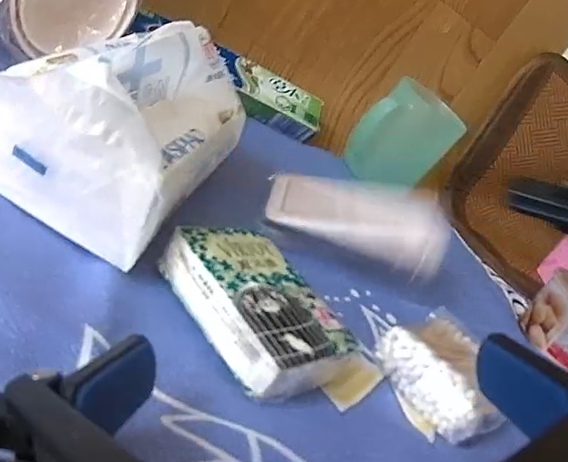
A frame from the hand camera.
the depth at the point near 544,144? (in mm) Reply in plain English. Looking through the camera, the point near 544,144 is about 585 millimetres away.
distance from camera to the white tissue pack near 101,152? (in mm) Reply in plain English. Looking through the camera, the white tissue pack near 101,152 is about 178 millimetres away.
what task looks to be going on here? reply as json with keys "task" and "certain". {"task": "possibly picking up or tidying household items on a blue cloth", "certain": false}
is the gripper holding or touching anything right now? nothing that i can see, it looks open and empty
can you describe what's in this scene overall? a blue cloth with white line patterns lies on a wooden surface, with a cluttered mix of items on it. there's a big white plastic package, a green patterned pack with a dark picture on the front, a pack of cotton swabs, a translucent green cup and a blurry pale pink object. a brown woven item with a dark rim sits off to the right, and two dark gripper fingers show at the bottom.
